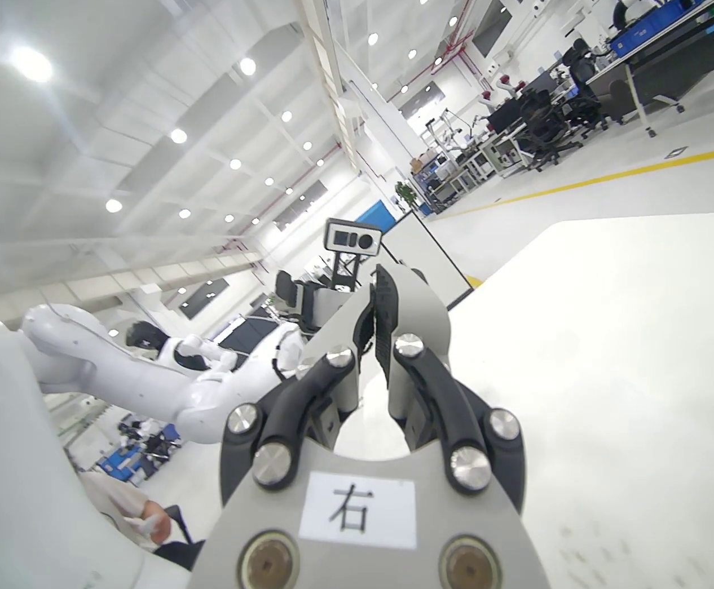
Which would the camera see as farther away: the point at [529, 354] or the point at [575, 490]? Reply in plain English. The point at [529, 354] is the more distant one.
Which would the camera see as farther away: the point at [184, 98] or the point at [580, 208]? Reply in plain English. The point at [184, 98] is the more distant one.
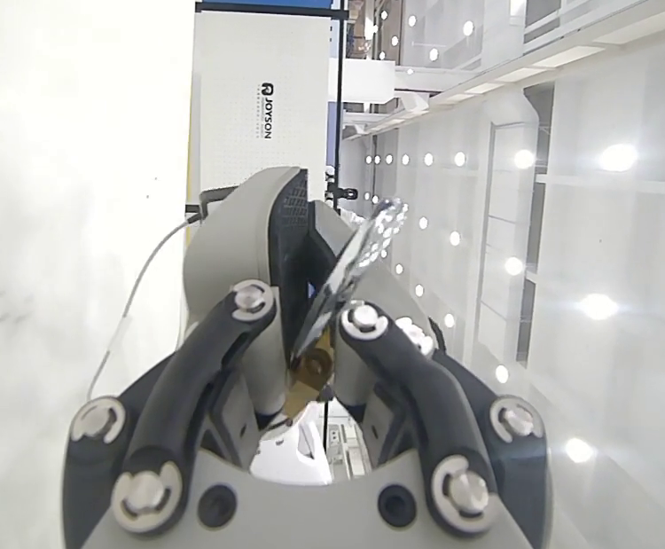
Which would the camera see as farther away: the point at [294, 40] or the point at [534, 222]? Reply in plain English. The point at [534, 222] is the more distant one.
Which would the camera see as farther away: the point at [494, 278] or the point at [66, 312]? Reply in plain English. The point at [494, 278] is the more distant one.
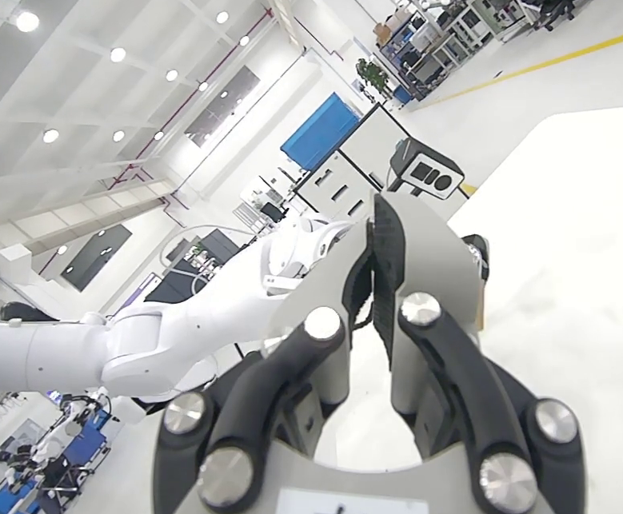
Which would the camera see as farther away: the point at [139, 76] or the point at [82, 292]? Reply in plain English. The point at [82, 292] is the more distant one.
